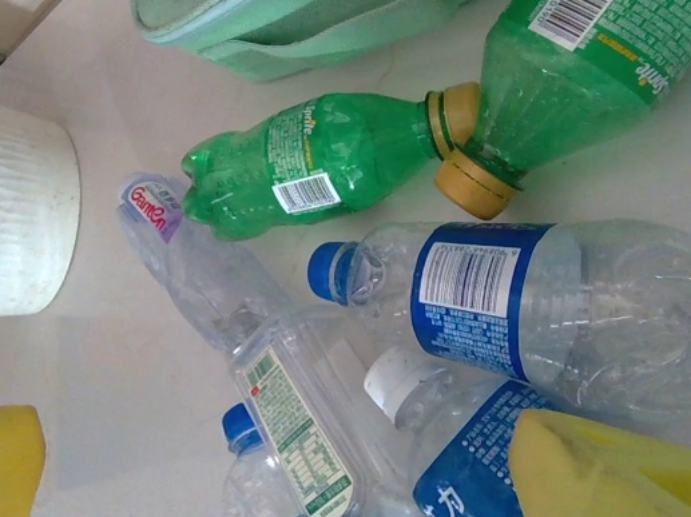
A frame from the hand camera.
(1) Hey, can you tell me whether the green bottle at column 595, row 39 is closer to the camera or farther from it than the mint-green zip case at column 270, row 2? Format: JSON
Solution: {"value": "closer"}
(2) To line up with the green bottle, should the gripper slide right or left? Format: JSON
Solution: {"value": "right"}
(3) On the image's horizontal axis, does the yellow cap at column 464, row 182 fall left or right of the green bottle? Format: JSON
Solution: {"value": "left"}
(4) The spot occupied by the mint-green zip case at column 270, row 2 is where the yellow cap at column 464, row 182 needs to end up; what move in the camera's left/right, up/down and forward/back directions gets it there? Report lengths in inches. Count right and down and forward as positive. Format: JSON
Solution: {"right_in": -2.9, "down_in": -3.5, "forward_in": 1.6}
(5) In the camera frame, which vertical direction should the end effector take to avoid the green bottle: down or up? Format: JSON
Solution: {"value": "down"}
